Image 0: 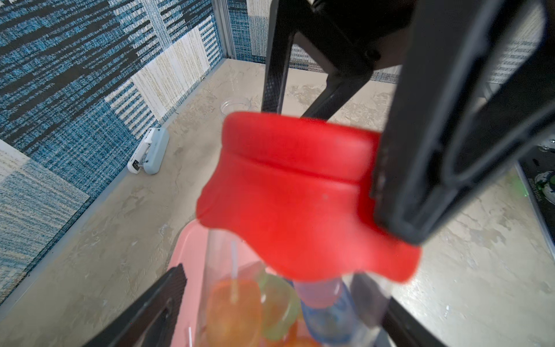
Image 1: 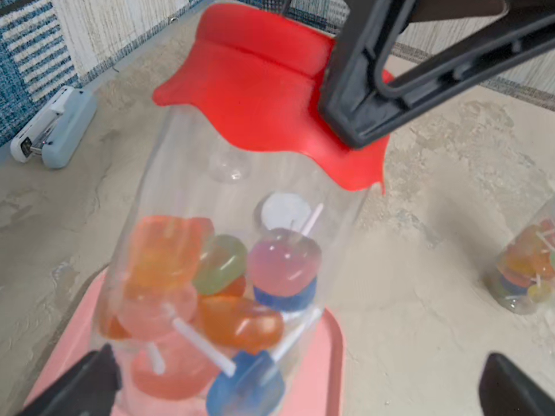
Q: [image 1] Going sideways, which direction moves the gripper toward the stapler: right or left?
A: left
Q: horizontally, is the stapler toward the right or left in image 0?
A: left
